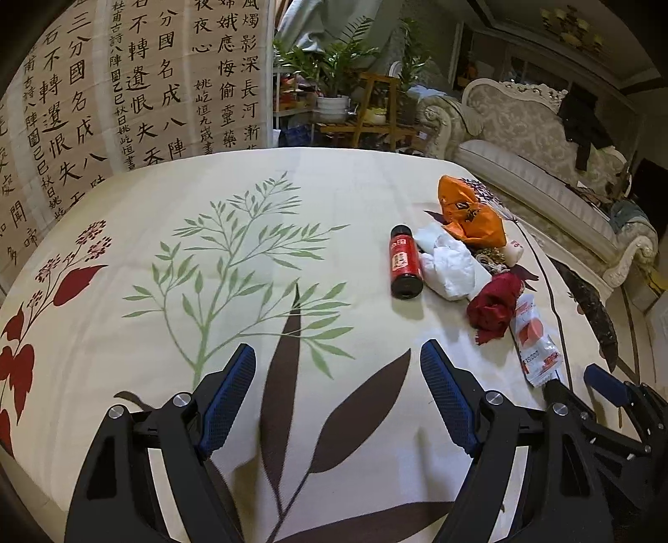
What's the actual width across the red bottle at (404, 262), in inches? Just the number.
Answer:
0.9
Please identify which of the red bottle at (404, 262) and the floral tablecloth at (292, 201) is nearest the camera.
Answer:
red bottle
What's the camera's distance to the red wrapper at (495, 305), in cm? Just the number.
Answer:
15.4
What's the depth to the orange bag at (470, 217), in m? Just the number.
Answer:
0.215
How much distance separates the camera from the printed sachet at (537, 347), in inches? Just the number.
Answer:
5.4
